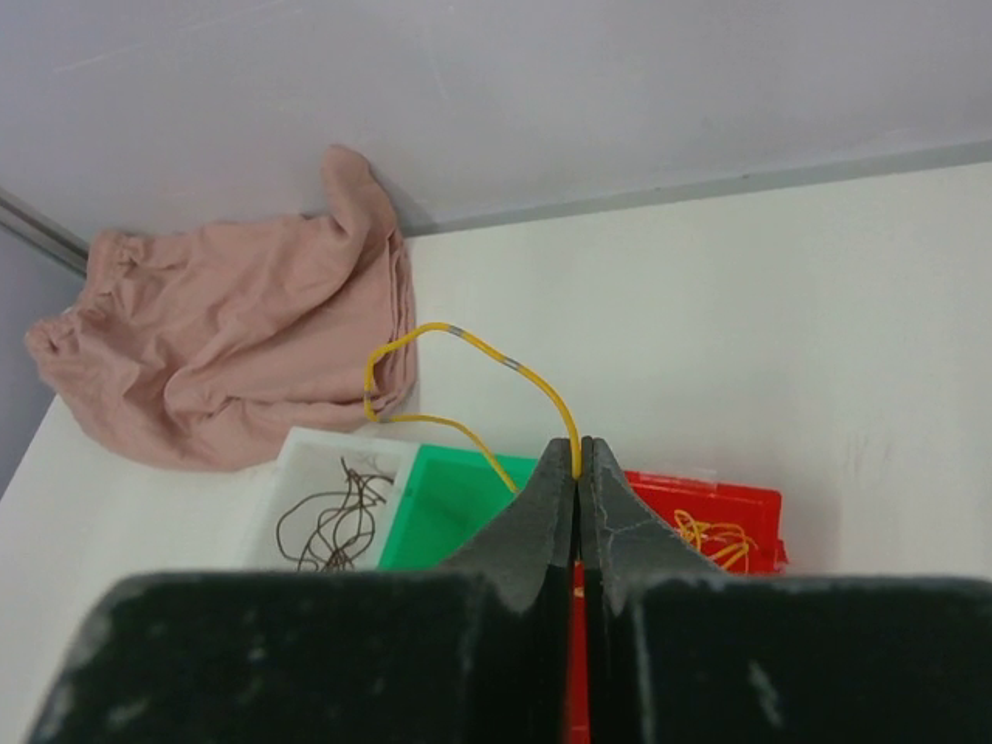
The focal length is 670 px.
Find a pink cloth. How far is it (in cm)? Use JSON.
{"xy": [202, 355], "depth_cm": 64.2}
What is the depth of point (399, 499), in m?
0.444
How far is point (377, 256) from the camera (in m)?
0.655
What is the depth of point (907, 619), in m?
0.032
